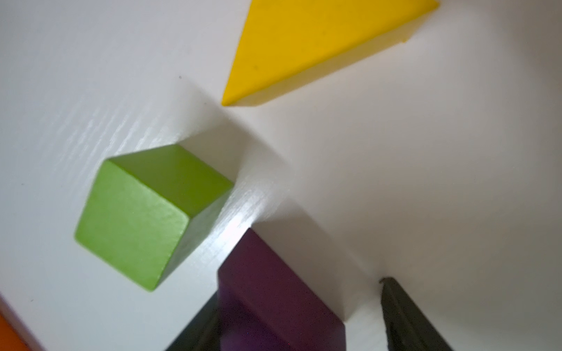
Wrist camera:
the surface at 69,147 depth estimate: 0.107 m
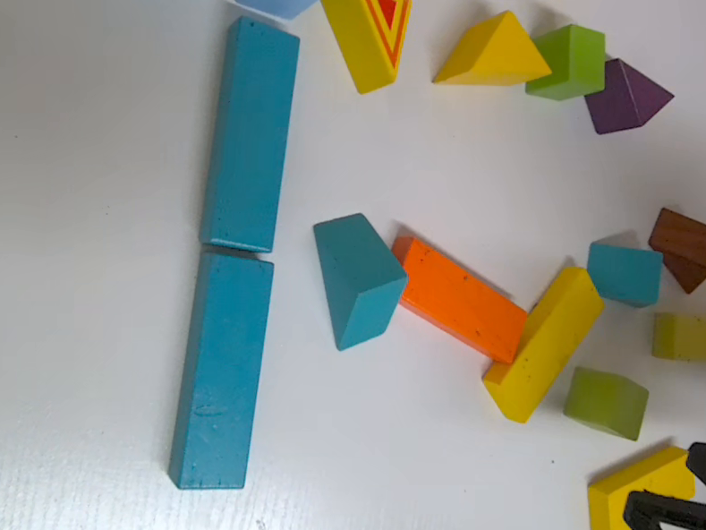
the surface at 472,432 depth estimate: 0.338 m
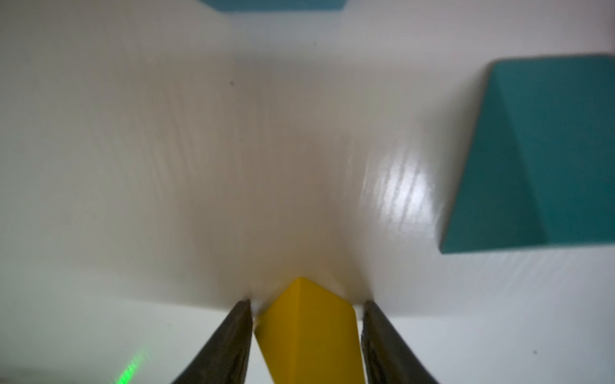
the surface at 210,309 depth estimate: 0.100 m
